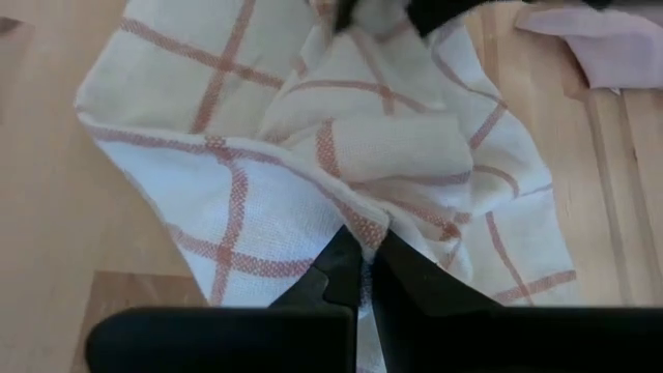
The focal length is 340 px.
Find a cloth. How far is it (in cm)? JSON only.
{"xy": [284, 131], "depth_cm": 16.3}
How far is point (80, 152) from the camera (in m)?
0.144
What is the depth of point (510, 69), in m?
0.263
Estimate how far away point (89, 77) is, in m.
0.146
